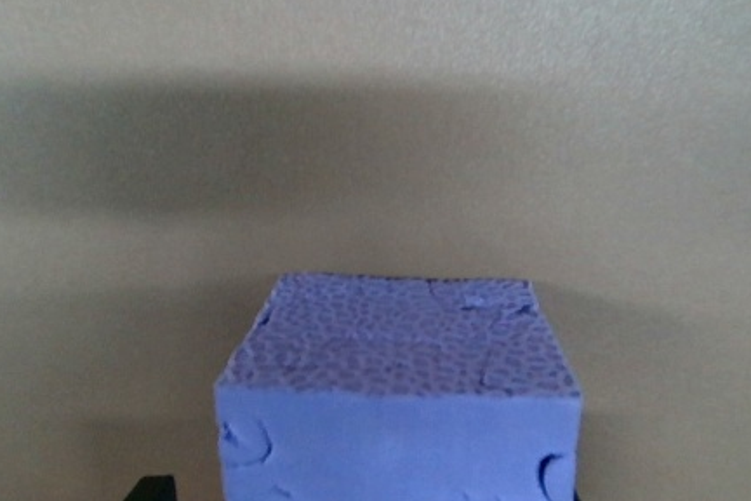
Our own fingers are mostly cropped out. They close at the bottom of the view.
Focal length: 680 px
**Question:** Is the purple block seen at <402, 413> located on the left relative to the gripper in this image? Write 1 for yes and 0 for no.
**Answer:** 0

